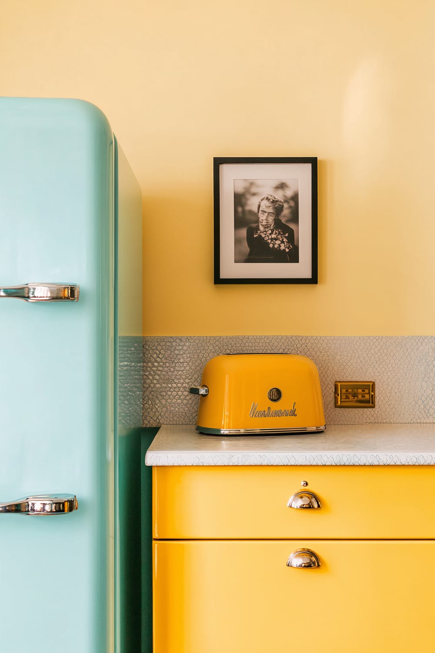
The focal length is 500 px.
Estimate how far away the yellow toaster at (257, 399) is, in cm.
141.2
